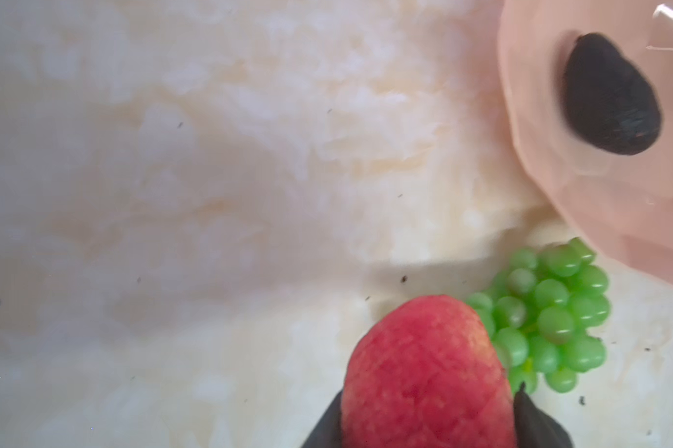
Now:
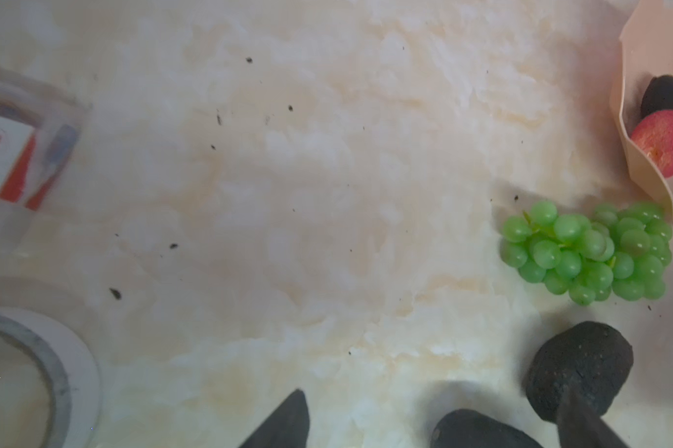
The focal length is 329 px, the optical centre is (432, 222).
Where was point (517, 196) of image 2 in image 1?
[406, 276]
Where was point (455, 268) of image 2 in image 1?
hidden
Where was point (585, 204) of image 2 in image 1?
[501, 245]
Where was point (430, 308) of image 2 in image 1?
out of view
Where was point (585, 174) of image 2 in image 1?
[497, 204]
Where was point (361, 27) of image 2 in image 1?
[95, 117]
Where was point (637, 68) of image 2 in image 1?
[547, 34]
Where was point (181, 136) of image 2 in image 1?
out of view
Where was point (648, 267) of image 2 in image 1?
[575, 357]
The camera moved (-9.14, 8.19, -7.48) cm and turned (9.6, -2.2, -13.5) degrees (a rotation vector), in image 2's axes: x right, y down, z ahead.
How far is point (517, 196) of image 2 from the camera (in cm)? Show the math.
In image 1: (406, 276)
Lens distortion: small
Corrected for the turn = (406, 276) rotated by (-9.6, 2.2, 13.5) degrees = (399, 327)
Disparity in y = 327 - 196 = 131 px
Pixels from centre = 327 - 222 = 105 px
Depth = (focal length · move down - pixels from centre · move ahead) / disparity = (329 · 8.19 - 105 · (-7.48)) / 131 = (2694.51 - (-785.4)) / 131 = 3479.91 / 131 = 26.6 cm
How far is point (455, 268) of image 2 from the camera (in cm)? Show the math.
In image 1: hidden, so can't triangulate
Depth ≈ 24.1 cm
